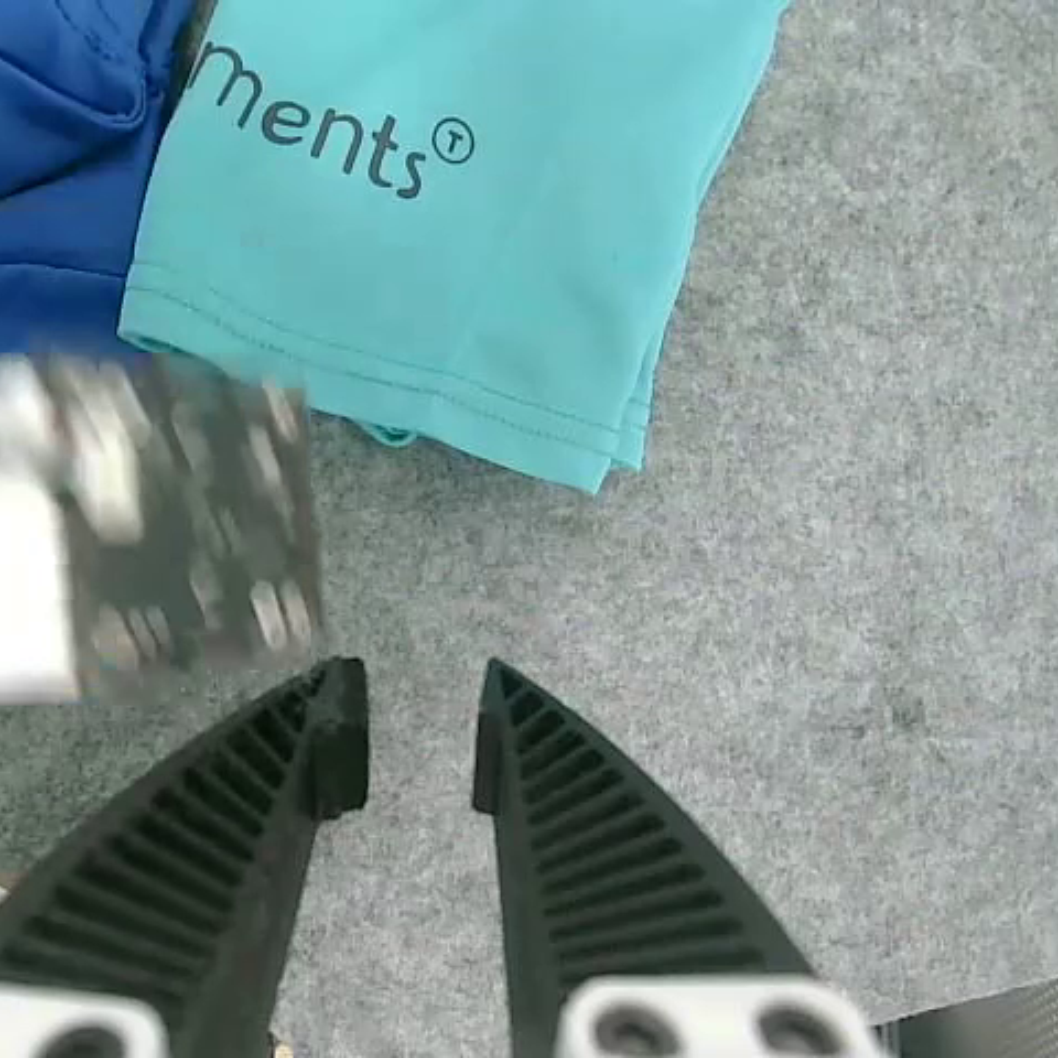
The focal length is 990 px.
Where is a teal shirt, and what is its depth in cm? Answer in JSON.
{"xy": [463, 199], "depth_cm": 25.5}
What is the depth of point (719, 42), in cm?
26.4
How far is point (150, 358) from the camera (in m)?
0.248
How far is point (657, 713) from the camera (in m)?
0.299
